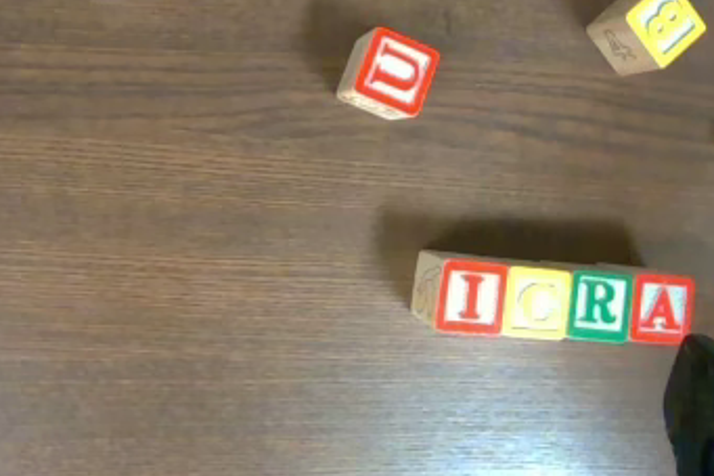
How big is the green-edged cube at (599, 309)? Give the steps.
Real span ≈ 3.0 cm
Edge pixels: (597, 339), (603, 271)
Apparent span = √((603 − 597)² + (339 − 271)²) = 68 px
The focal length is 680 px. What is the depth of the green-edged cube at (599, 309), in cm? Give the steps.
Distance = focal length × real span ÷ apparent span = 680 × 3.0 ÷ 68 = 30.0 cm
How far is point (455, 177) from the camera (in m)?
0.321
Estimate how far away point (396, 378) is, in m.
0.315
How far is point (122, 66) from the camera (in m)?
0.297
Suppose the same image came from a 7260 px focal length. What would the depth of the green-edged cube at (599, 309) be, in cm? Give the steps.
Distance = focal length × real span ÷ apparent span = 7260 × 3.0 ÷ 68 = 320.3 cm
